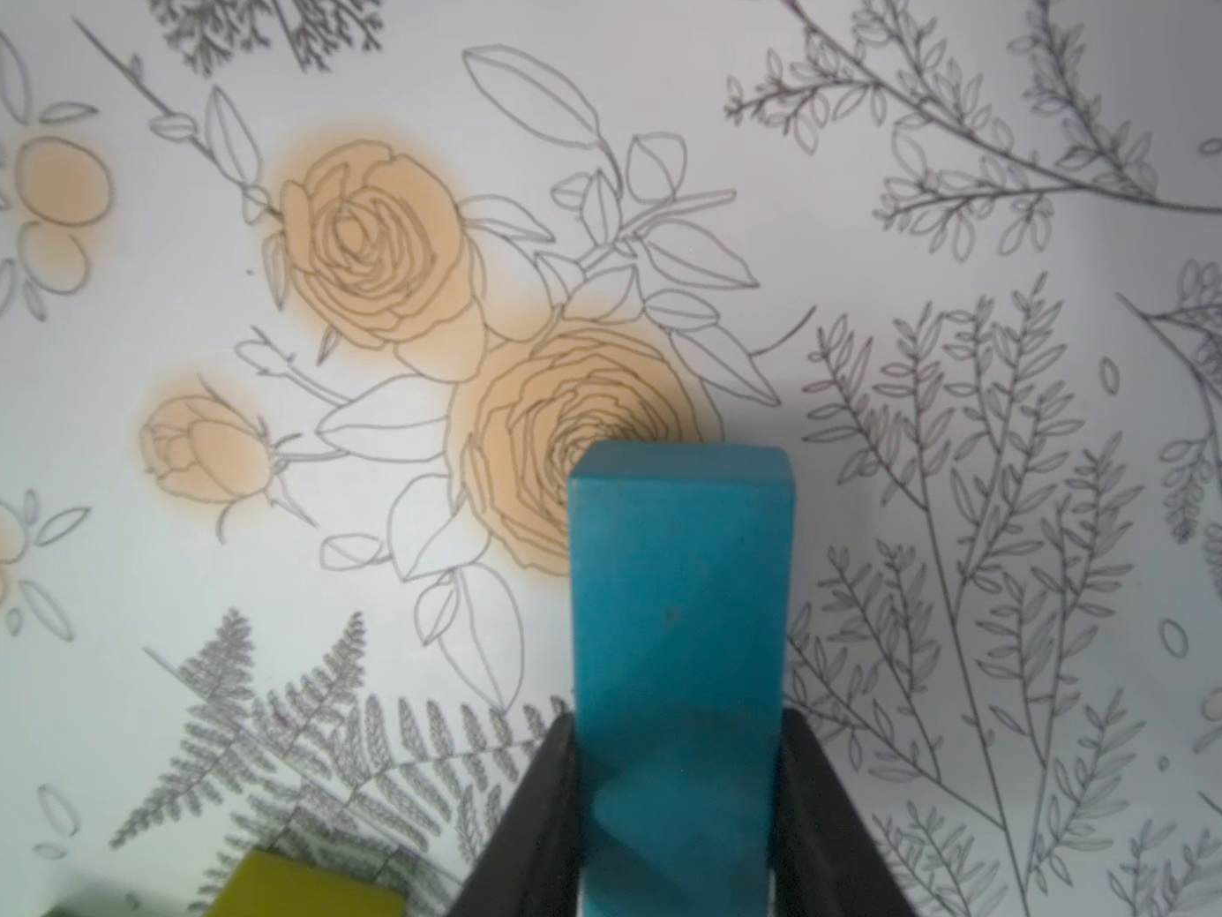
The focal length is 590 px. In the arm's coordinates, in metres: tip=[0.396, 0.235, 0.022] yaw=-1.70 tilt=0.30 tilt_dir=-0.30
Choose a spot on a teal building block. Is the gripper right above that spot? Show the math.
Teal building block: pixel (679, 606)
Spot straight below the gripper: (671, 744)
Offset right in the image: about 0.000 m
Offset up in the image: about 0.028 m
Image right, in the arm's axes = (cos(yaw), sin(yaw)) = (cos(-1.70), sin(-1.70)) = (-0.129, -0.992)
Image up, in the arm's axes = (-sin(yaw), cos(yaw)) = (0.992, -0.129)
Move = offset right * image right + offset up * image up = 0.000 * (-0.129, -0.992) + 0.028 * (0.992, -0.129) = (0.028, -0.004) m
Goal = tip + move = (0.396, 0.235) + (0.028, -0.004) = (0.424, 0.231) m
Distance to move = sqrt(0.028^2 + (-0.004)^2) = 0.028 m
Lined up (within 0.02 m)? 0.028 >= 0.02, so no
